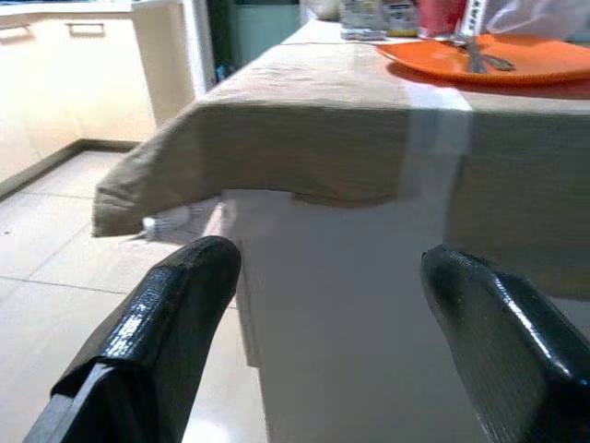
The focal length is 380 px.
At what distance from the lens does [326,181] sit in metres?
0.333

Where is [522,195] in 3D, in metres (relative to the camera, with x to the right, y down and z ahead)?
(0.190, -0.022, 0.317)

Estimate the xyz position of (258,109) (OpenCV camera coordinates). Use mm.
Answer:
(-33, -91, 306)

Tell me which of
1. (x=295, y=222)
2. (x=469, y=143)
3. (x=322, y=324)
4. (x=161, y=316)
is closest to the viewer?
(x=161, y=316)

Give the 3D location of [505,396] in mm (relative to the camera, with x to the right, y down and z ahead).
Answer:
(38, 32, 69)

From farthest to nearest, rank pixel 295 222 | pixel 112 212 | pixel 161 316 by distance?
pixel 295 222, pixel 112 212, pixel 161 316

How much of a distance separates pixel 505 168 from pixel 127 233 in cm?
32.9

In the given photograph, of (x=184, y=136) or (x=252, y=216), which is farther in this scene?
(x=252, y=216)

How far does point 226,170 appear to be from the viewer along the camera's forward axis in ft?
1.130

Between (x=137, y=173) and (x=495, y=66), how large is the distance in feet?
1.203

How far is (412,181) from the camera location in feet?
1.068

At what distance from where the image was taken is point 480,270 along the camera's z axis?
0.079m

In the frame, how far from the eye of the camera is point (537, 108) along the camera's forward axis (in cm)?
28.2

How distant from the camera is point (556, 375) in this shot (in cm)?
5.7

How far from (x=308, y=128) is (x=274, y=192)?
0.074m

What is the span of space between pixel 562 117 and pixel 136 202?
0.348m

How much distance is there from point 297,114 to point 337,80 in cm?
8.8

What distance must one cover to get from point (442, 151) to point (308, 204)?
4.98 inches

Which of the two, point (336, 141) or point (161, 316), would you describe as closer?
point (161, 316)

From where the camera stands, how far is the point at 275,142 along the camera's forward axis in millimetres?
320

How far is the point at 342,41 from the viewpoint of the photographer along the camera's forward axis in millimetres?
611

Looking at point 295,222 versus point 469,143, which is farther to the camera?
point 295,222

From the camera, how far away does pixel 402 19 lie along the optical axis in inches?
24.58
